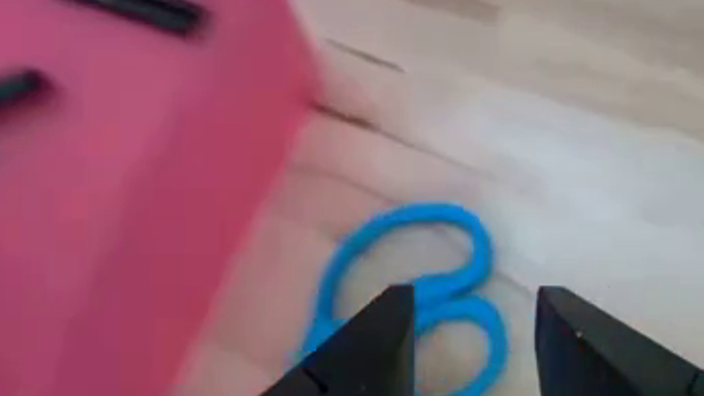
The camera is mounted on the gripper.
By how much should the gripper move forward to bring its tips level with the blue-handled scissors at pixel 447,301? It's 69 millimetres.
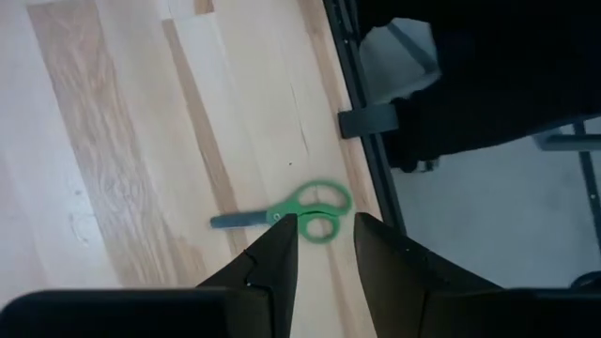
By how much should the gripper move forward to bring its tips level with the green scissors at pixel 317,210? It's 152 millimetres.
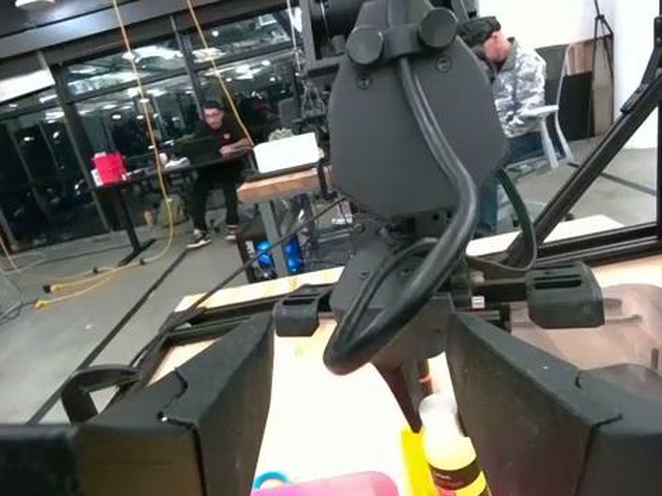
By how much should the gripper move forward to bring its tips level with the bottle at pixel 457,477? It's 123 millimetres.
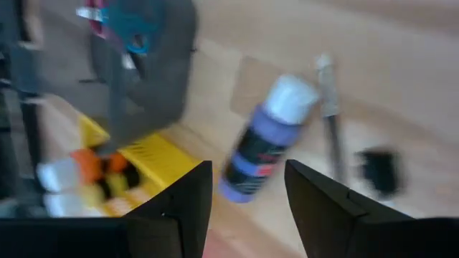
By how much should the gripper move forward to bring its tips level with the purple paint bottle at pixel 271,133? It's 41 millimetres.
